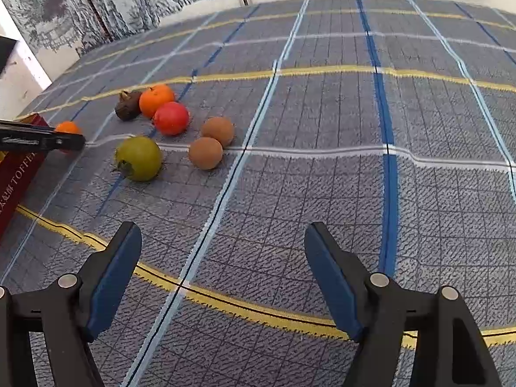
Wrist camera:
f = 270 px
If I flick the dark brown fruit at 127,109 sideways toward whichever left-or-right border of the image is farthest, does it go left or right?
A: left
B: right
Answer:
B
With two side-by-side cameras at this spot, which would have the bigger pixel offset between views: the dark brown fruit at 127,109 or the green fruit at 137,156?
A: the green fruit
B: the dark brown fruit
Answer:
A
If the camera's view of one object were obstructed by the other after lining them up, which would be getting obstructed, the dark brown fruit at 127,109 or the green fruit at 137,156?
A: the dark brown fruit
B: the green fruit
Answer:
A
